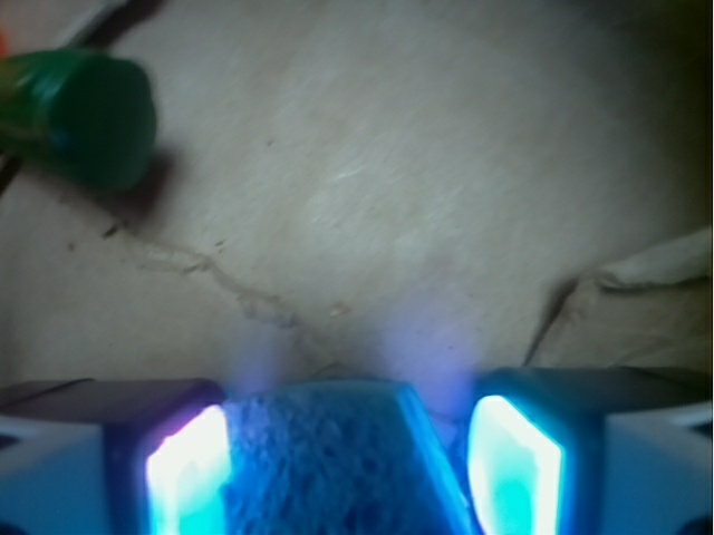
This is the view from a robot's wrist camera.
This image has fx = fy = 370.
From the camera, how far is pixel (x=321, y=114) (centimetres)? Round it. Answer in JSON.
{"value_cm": 6}
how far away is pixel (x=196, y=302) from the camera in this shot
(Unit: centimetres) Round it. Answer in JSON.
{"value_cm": 6}
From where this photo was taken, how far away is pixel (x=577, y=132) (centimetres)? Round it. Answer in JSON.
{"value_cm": 6}
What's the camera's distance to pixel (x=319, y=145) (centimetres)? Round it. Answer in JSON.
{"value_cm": 6}
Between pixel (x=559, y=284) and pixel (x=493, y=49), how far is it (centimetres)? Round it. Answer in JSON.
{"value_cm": 4}
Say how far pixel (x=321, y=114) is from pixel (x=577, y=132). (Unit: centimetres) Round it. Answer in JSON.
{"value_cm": 4}
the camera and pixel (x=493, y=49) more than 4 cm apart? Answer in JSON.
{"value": true}
